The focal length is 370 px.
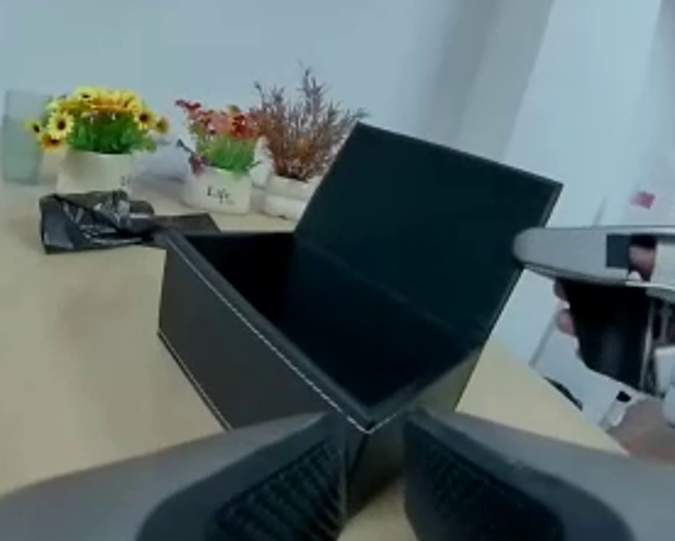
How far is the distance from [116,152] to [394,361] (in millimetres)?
515

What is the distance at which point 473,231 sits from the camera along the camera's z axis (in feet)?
0.792

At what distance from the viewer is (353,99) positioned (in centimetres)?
94.0

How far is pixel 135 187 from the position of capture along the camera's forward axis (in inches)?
24.42

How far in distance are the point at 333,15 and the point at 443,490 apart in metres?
1.039

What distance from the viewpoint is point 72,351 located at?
9.57 inches

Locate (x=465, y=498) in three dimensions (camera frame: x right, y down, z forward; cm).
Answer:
(3.2, 6.0, 8.5)

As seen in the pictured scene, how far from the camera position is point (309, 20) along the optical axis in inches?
32.67

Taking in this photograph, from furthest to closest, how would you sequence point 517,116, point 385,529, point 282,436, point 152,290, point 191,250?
point 517,116, point 152,290, point 191,250, point 385,529, point 282,436

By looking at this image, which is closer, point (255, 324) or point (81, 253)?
point (255, 324)

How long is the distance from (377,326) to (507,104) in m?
0.870

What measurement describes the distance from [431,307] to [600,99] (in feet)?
3.474

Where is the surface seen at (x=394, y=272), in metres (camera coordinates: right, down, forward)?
(0.043, 0.002, 0.275)

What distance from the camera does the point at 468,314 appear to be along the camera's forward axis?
0.238m

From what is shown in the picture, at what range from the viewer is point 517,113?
0.832 metres

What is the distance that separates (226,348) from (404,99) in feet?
3.152

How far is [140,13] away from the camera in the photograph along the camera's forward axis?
0.728 metres

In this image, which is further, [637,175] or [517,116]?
[637,175]

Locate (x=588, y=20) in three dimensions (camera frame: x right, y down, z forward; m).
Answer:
(0.694, -0.698, 0.760)

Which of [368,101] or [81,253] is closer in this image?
[81,253]

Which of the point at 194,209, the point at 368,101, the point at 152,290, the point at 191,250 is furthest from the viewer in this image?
the point at 368,101

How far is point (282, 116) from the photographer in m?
0.648

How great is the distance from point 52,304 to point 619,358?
16.96 inches
